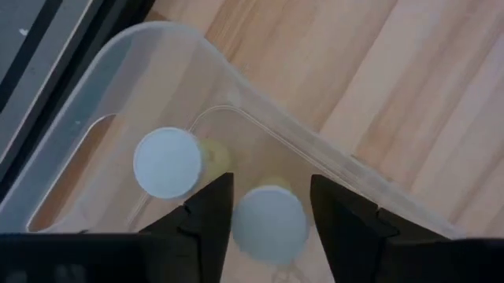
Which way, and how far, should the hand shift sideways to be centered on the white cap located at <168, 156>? 4.0 cm to the left
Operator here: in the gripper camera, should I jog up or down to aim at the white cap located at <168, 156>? up
